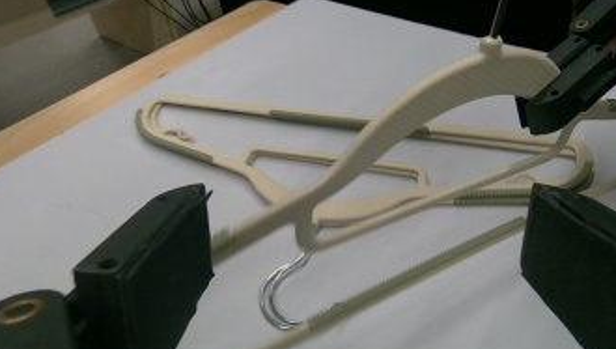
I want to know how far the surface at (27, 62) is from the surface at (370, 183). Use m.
2.012 m.

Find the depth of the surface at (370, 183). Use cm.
32.7 cm.

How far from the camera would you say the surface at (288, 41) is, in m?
0.510 m.

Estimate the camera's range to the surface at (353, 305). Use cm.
25.2 cm.

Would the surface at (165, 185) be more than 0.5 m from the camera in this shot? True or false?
False.

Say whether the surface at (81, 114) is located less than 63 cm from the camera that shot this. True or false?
True.

